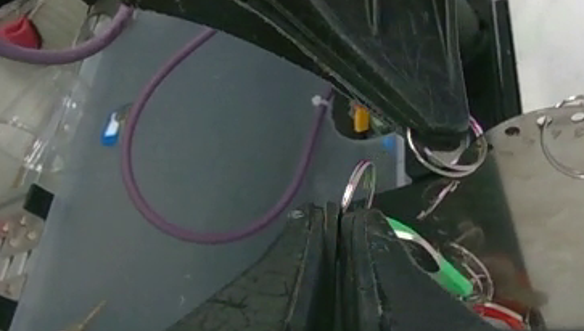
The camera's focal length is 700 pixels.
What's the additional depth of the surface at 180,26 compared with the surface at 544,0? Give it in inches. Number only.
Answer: 12.4
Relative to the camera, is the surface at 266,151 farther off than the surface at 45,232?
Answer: no
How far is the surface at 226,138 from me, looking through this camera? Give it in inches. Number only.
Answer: 24.5
